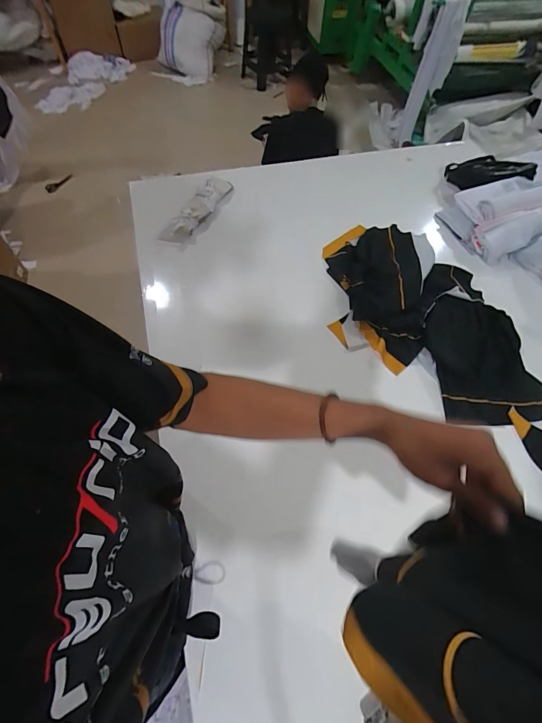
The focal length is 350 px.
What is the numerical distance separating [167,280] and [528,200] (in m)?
0.974

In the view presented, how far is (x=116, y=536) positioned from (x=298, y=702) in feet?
1.519

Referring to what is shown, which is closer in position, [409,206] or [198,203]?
[198,203]

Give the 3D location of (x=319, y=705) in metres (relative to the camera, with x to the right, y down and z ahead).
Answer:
(0.072, 0.511, 0.518)

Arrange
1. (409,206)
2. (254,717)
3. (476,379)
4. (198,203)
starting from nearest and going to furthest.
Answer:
(254,717), (476,379), (198,203), (409,206)

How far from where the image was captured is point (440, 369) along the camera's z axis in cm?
78.3

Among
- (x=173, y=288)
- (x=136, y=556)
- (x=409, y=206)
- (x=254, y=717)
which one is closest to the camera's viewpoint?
(x=136, y=556)

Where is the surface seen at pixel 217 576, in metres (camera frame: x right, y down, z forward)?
(-0.090, 0.359, 0.584)

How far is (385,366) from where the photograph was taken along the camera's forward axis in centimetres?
79.4

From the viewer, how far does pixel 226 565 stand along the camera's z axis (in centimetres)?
59.2

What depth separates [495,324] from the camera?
0.787 meters

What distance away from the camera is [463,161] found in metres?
1.103

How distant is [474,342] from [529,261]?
32.6 cm

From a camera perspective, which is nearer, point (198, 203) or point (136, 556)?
point (136, 556)

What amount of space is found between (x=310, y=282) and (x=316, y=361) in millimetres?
221

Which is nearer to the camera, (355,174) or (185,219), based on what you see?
(185,219)

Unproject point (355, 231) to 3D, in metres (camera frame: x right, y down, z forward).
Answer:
(0.241, -0.371, 0.998)

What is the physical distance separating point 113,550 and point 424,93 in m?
2.769

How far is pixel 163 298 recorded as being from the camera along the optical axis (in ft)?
2.959

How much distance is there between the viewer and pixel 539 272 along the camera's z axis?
87.0cm

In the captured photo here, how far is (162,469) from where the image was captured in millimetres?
428

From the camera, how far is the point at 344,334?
83.5 centimetres

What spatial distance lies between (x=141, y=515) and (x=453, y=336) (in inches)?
28.61
